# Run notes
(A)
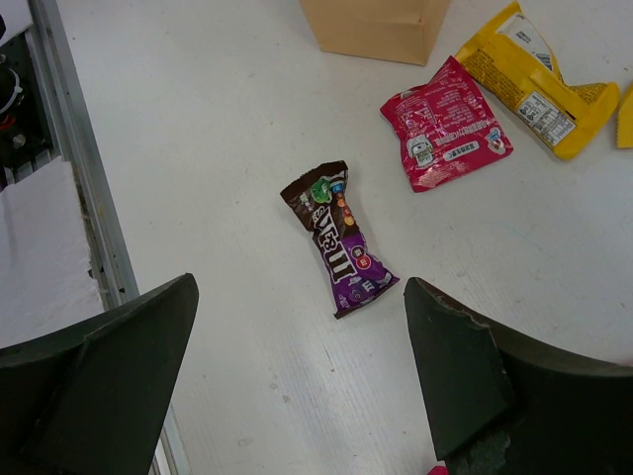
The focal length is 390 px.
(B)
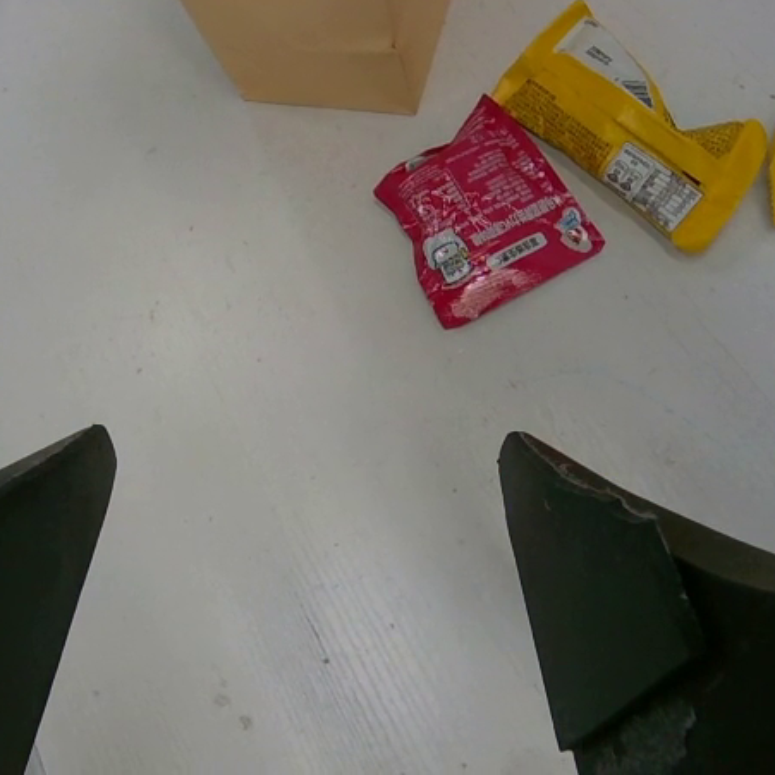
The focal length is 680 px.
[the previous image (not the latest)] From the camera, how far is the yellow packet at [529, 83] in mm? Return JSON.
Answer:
{"estimate_mm": 307}
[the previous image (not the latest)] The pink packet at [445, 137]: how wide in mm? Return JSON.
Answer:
{"estimate_mm": 84}
